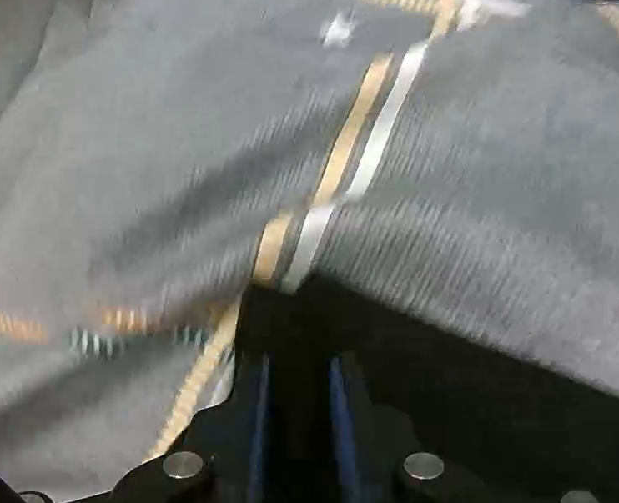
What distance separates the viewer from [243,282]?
0.502 feet

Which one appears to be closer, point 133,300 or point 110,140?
point 133,300

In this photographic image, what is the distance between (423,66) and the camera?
174mm

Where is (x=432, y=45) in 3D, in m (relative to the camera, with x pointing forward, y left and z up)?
(0.178, -0.047, 0.077)

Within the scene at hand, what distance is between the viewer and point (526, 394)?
5.06 inches

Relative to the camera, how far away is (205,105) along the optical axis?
0.18 m

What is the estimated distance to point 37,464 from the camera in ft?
0.46

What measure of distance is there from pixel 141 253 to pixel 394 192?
0.08 m

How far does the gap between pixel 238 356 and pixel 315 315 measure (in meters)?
0.03

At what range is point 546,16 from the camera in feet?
0.60

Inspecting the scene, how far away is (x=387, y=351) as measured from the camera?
0.452 feet

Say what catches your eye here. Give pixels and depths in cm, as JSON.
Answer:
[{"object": "grey quilt", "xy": [103, 125], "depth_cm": 18.3}, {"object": "pants", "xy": [525, 241], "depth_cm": 14.7}]

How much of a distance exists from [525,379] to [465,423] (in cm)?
2.2

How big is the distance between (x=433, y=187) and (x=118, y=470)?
5.15 inches

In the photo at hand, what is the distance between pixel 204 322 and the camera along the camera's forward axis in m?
0.15

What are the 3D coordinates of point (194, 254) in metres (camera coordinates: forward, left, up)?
(0.155, 0.035, -0.001)

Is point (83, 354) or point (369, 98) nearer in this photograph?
point (83, 354)

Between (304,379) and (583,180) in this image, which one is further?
(583,180)
